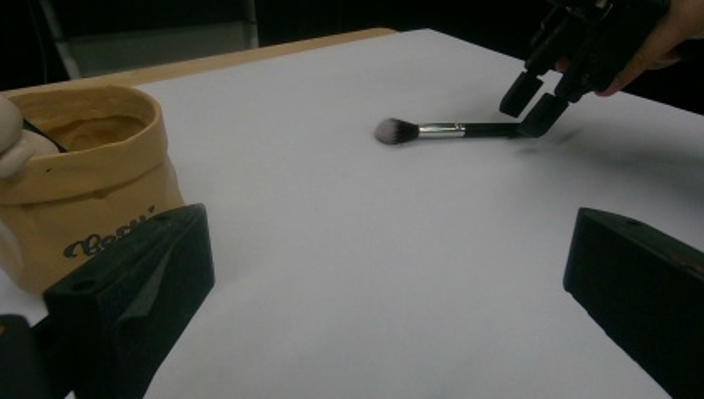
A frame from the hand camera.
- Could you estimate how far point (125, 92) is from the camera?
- 0.182 m
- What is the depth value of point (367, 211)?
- 0.240 m
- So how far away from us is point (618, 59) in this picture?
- 0.250 m
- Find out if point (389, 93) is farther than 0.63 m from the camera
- Nope
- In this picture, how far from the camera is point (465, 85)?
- 0.434 m
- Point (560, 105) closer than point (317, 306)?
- Nope
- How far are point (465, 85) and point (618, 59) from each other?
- 0.195 m
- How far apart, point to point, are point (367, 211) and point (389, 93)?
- 0.202 m
